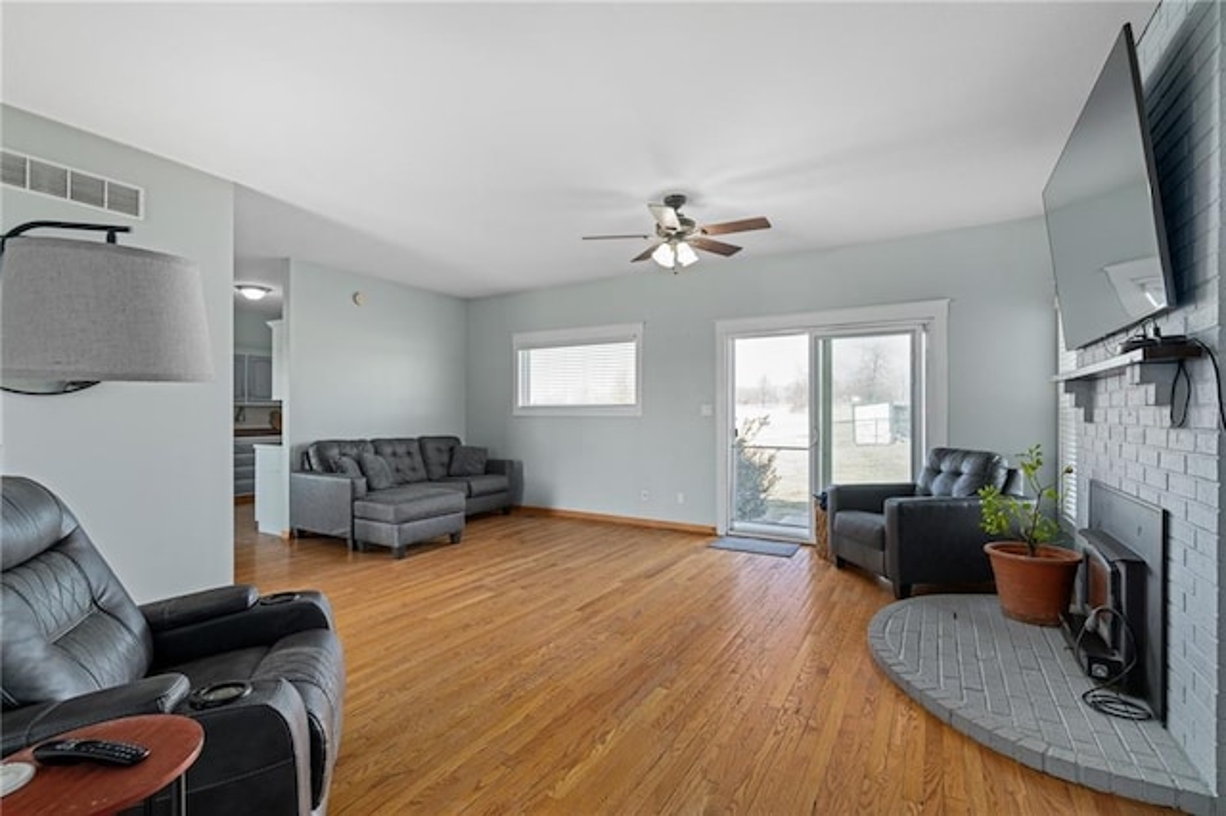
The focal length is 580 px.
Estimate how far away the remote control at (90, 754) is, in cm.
101.5
